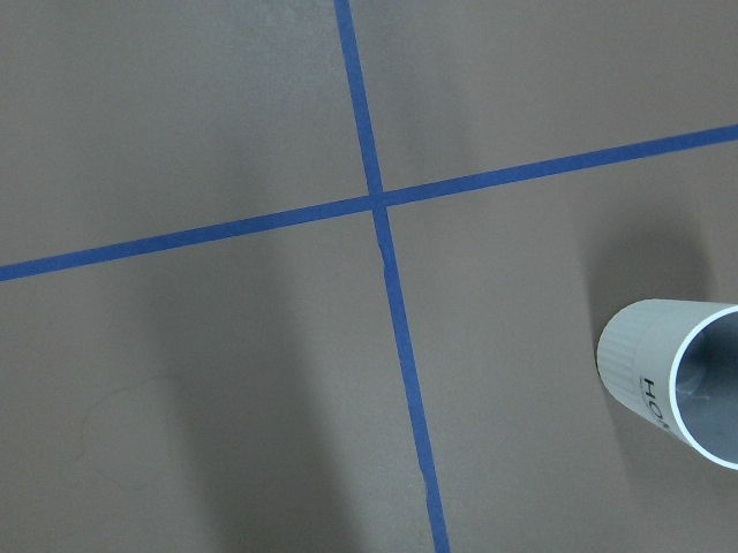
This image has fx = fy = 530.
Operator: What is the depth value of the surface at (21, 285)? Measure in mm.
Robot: Estimated at 363 mm.
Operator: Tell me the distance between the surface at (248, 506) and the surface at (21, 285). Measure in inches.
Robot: approx 8.5 in
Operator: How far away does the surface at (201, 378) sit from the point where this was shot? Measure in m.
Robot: I'd say 0.363 m.
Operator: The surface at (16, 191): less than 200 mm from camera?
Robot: no
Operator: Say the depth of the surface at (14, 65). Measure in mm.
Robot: Around 359 mm.
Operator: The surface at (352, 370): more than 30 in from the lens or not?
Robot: no
